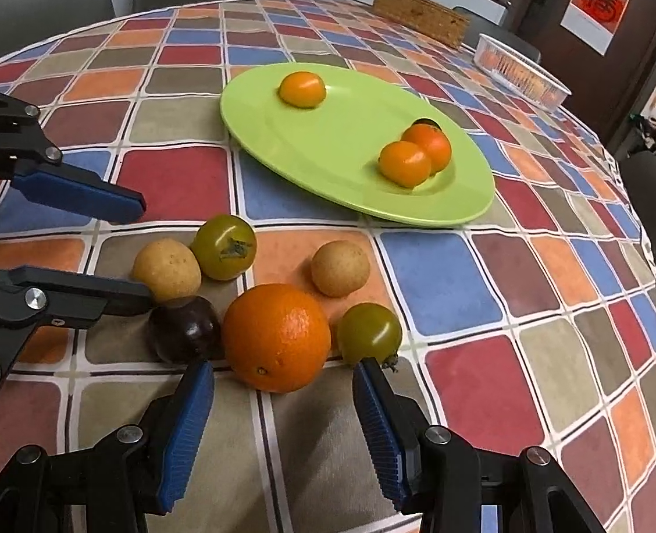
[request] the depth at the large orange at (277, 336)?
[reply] 11.3 centimeters.
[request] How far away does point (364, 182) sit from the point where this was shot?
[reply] 22.9 centimeters.
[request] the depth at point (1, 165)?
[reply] 8.6 centimeters.
